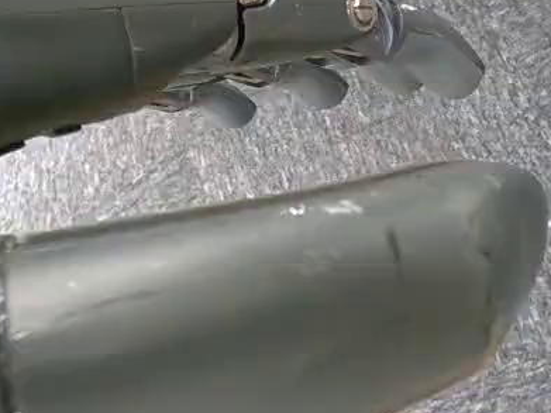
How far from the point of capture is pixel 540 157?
59.8cm

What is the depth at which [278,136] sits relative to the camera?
2.584ft

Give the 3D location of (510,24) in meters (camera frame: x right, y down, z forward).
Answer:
(0.258, -0.199, 0.652)

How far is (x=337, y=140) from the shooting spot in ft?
2.42

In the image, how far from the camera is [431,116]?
0.68 metres

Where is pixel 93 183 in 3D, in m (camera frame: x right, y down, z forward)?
(-0.276, -0.033, 0.957)

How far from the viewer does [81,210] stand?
3.138 ft

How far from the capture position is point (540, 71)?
2.033ft

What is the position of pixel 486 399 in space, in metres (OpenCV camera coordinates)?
(0.206, 0.189, 0.569)

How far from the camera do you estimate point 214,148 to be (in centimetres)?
84.0

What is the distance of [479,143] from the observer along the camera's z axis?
63.7 centimetres

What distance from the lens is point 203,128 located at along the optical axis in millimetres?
862

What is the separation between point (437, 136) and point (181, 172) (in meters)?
0.37
